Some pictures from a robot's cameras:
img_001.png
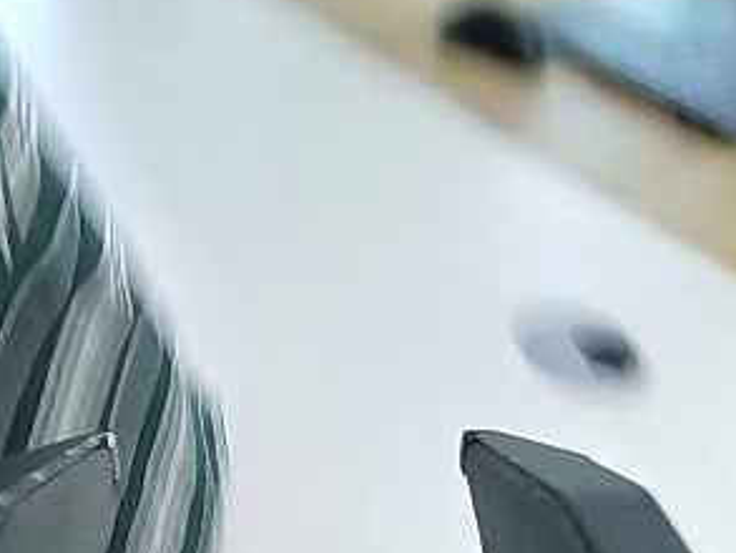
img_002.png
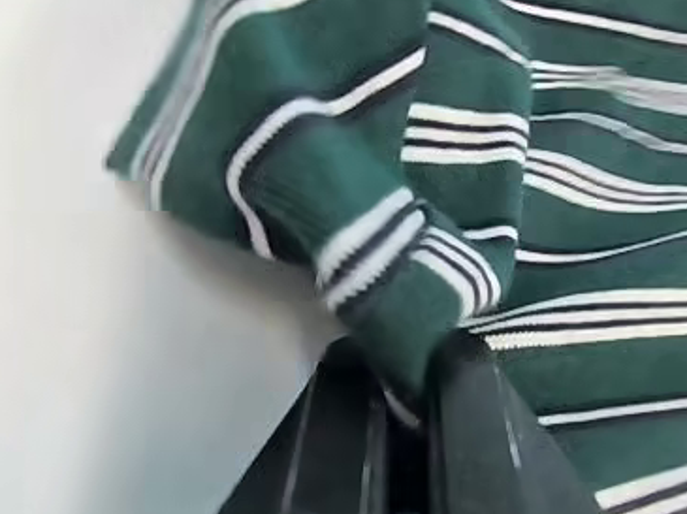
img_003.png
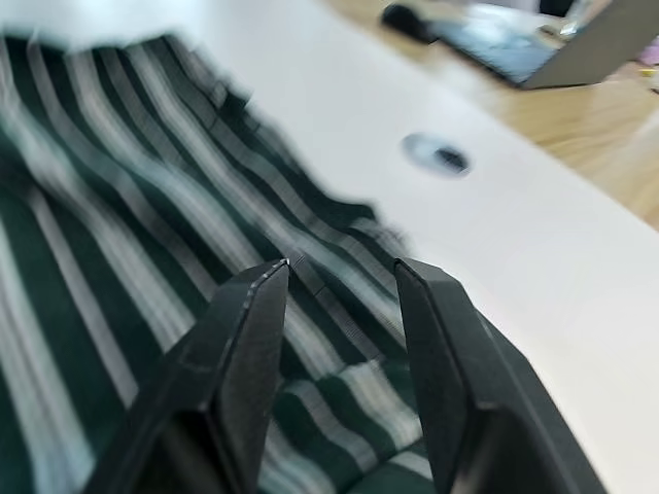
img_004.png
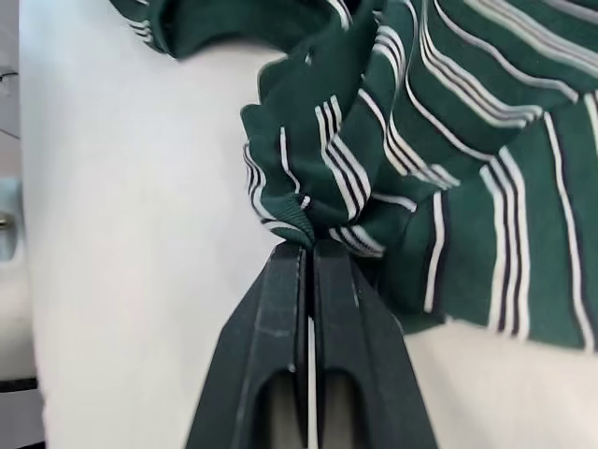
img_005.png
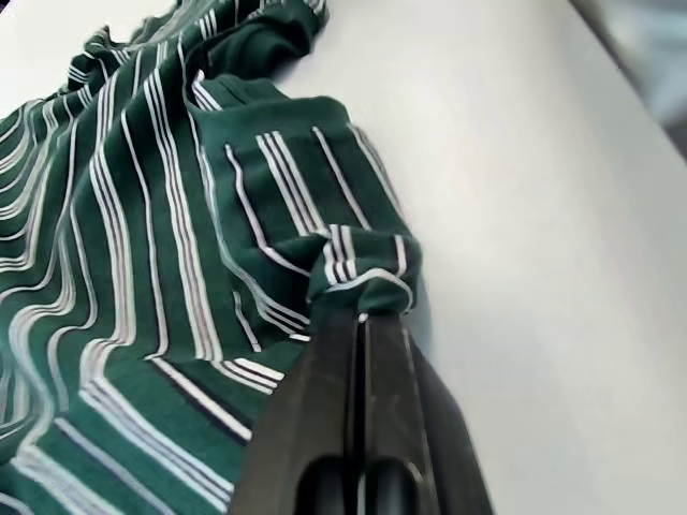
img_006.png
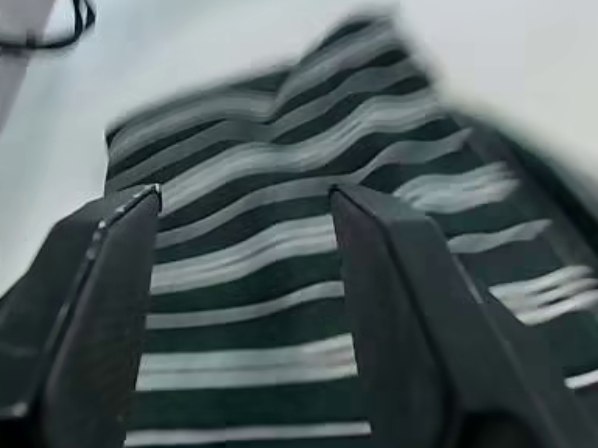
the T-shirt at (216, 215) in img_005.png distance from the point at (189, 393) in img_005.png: 7.6 cm
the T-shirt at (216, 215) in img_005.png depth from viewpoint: 14.3 cm
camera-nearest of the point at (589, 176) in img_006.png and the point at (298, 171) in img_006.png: the point at (589, 176) in img_006.png
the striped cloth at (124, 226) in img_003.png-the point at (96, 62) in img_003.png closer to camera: the striped cloth at (124, 226) in img_003.png
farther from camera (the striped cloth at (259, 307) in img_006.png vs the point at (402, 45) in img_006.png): the point at (402, 45) in img_006.png
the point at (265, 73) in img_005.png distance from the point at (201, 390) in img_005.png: 18.2 cm
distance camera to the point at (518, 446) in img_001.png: 9.1 cm
